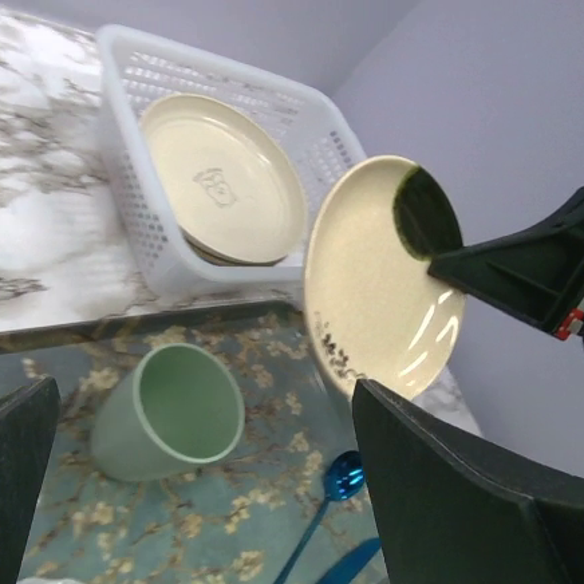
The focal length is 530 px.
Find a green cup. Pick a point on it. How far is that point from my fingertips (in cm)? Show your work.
Where the fingertips would meet: pixel (204, 394), depth ≈ 14.9 cm
Green cup: pixel (172, 418), depth ≈ 38.8 cm
Forward = object depth − fingertip depth = 38.8 − 14.9 = 23.9 cm
Right of the fingertips ≈ -3.4 cm
Down from the fingertips ≈ 4.8 cm
Distance = √(forward² + right² + down²) = √(23.9² + (-3.4)² + 4.8²) = 24.6 cm
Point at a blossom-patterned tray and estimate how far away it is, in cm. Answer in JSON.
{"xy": [194, 543], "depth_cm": 40.0}
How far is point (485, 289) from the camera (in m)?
0.348
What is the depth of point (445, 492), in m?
0.089
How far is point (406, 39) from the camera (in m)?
0.801
